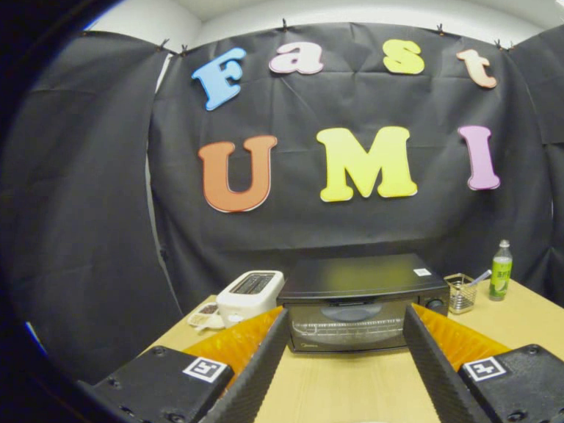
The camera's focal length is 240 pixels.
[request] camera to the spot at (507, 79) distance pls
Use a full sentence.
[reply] The distance from the camera to the spot at (507, 79) is 21.4 in.
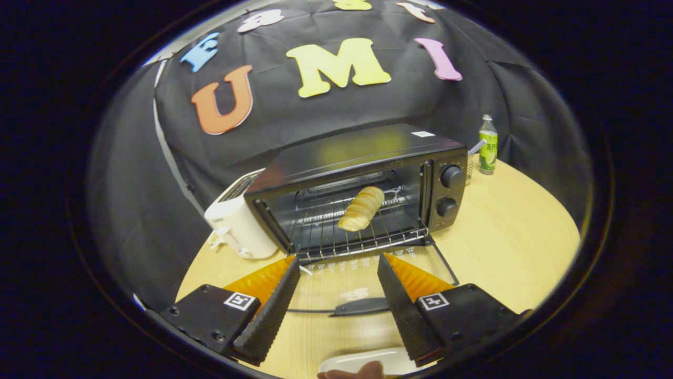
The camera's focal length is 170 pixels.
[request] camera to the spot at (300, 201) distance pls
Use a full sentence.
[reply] The distance from the camera to the spot at (300, 201) is 15.6 in.
